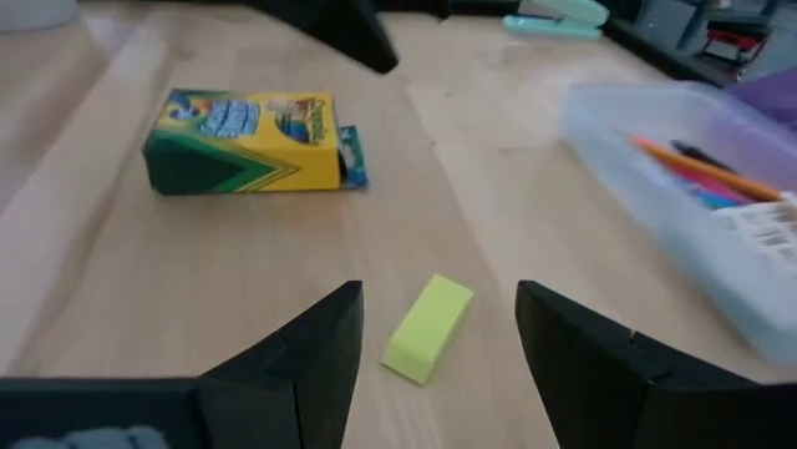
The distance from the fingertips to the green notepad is 0.059 m.
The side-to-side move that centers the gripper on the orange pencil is 0.203 m to the right.
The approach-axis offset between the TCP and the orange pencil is 0.145 m.
